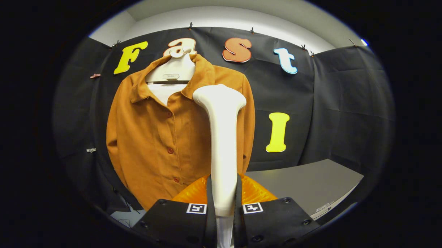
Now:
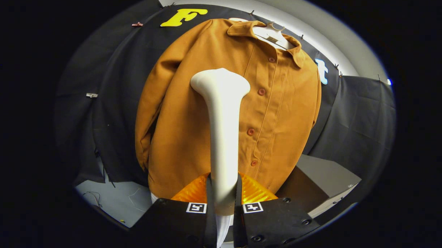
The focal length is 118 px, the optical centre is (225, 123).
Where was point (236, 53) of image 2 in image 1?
[142, 121]
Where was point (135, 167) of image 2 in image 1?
hidden
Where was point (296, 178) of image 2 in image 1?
hidden
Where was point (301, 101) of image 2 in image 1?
hidden
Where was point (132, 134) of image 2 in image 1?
hidden
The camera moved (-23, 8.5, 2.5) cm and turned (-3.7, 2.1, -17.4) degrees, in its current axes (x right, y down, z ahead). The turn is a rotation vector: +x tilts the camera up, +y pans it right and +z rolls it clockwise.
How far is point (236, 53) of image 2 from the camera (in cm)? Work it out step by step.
Same point in image 1: (142, 121)
Lens distortion: too large to triangulate
Estimated depth ≈ 21.1 cm
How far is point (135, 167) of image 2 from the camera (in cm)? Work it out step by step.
Same point in image 1: hidden, so can't triangulate
Estimated depth ≈ 60.9 cm
